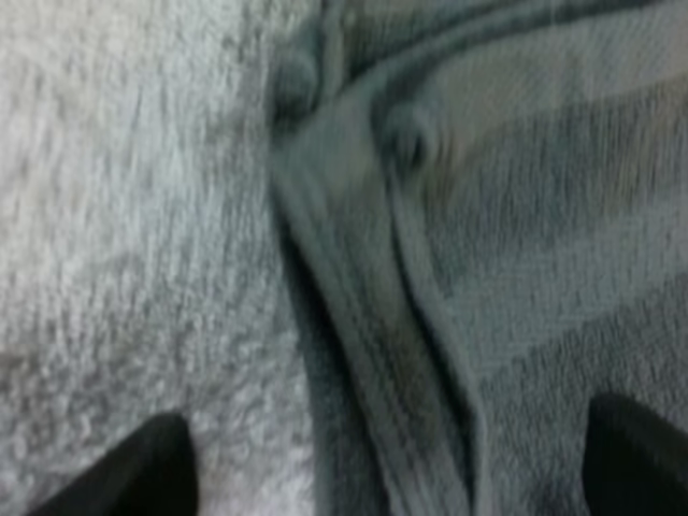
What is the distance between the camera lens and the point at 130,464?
71 mm

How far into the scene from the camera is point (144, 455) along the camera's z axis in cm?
7.3

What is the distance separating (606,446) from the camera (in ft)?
0.30

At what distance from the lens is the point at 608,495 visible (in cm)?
9.4

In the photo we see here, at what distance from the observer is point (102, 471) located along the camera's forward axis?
70mm

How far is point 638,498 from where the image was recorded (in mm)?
89

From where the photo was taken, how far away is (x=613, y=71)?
0.565 feet
